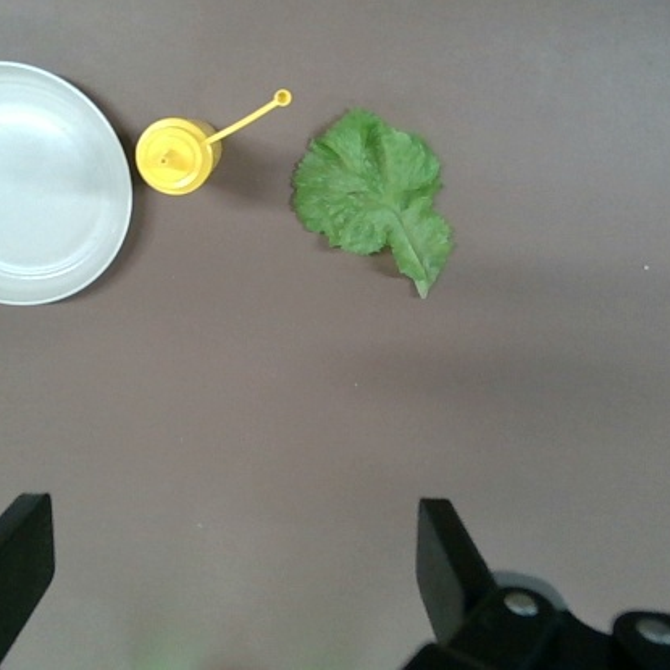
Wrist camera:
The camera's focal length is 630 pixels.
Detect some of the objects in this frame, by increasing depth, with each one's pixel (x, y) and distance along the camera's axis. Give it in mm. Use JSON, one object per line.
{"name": "yellow plastic bottle", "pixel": [173, 155], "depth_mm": 380}
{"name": "green lettuce leaf", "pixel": [368, 186], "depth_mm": 525}

